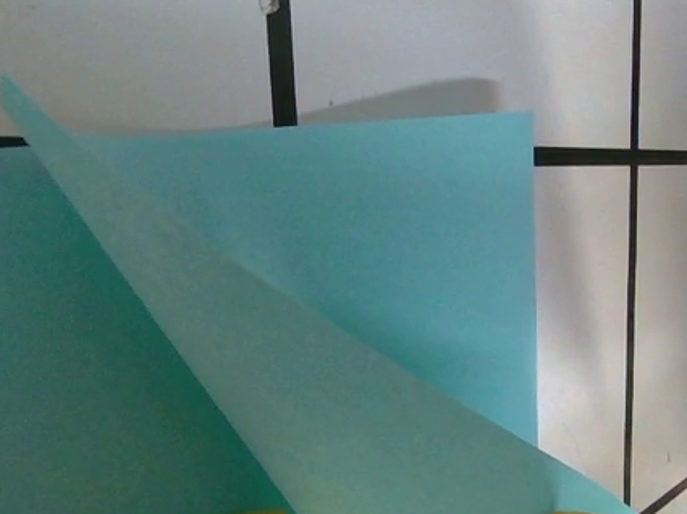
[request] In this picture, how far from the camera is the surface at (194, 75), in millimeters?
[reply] Approximately 85mm.
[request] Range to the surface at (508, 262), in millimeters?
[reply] Approximately 125mm.
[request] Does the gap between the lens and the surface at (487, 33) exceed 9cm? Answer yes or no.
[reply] Yes.
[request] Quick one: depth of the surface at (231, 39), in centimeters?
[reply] Approximately 8.8cm.
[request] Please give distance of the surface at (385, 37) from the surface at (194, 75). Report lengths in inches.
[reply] Approximately 1.3in.
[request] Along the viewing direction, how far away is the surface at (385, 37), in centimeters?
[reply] Approximately 10.3cm.
